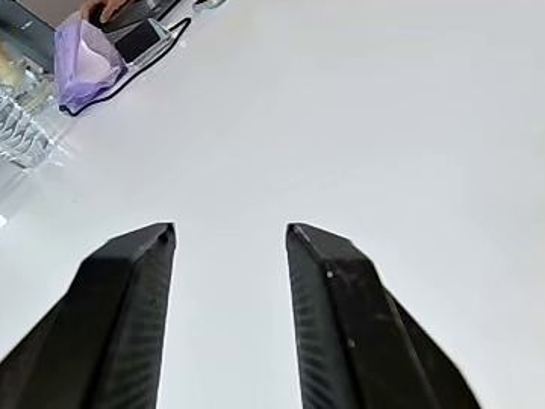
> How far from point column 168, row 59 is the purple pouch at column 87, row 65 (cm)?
The distance is about 12.3 cm.
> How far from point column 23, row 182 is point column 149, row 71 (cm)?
The distance is about 21.8 cm.
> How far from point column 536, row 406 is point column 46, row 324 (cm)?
The distance is about 13.3 cm.
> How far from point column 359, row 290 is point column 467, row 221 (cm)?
The distance is about 13.5 cm.
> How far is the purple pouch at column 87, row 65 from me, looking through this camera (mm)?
About 624 mm from the camera.
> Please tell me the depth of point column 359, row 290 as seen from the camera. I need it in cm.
That's 7.0 cm.
